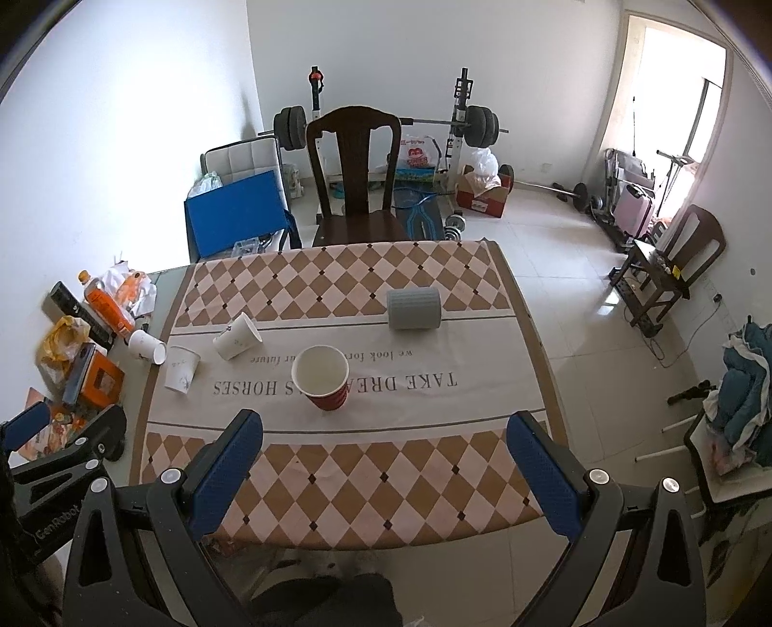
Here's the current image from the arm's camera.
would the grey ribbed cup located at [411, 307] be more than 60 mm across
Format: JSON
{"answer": true}
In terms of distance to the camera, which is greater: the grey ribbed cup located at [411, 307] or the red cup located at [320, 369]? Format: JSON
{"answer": "grey ribbed cup"}
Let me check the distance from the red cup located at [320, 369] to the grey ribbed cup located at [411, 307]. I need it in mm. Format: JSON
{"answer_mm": 210}
